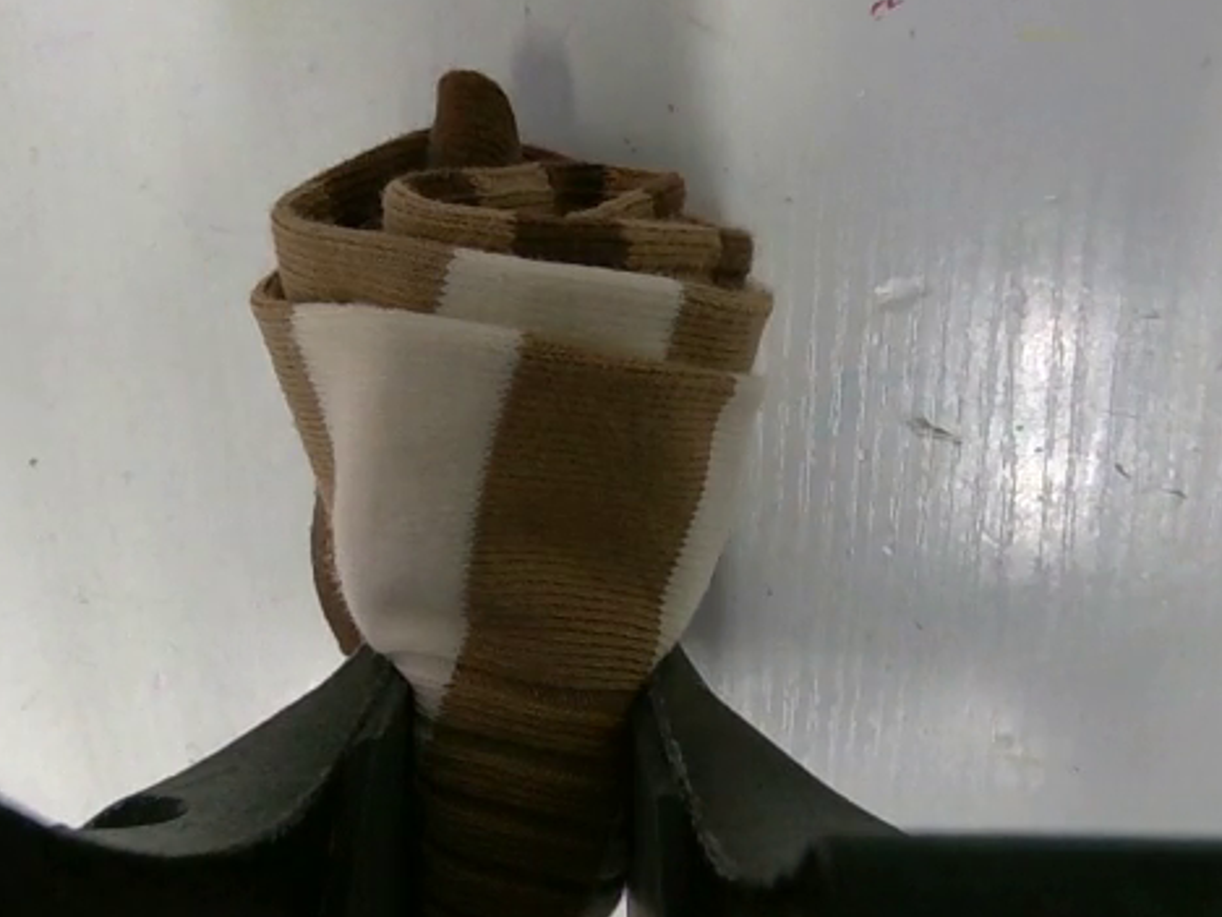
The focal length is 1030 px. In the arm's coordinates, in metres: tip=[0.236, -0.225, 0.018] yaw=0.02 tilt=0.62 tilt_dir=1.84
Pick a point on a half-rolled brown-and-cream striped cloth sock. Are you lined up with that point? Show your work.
Half-rolled brown-and-cream striped cloth sock: pixel (513, 343)
Where the gripper would land, going straight down: (540, 629)
Error right in the image ≈ 0.008 m (measured parallel to the ground, though from here the point appears left of the landing spot)
Error up in the image ≈ 0.047 m
Image right, in the arm's axes = (cos(yaw), sin(yaw)) = (cos(0.02), sin(0.02)) = (1.000, 0.020)
Image up, in the arm's axes = (-sin(yaw), cos(yaw)) = (-0.020, 1.000)
Move = error right * image right + error up * image up = 0.008 * (1.000, 0.020) + 0.047 * (-0.020, 1.000) = (0.007, 0.047) m
Target = tip + move = (0.236, -0.225) + (0.007, 0.047) = (0.243, -0.178) m
Distance to move = sqrt(0.007^2 + 0.047^2) = 0.048 m
Lined up (within 0.02 m)? 0.048 >= 0.02, so no
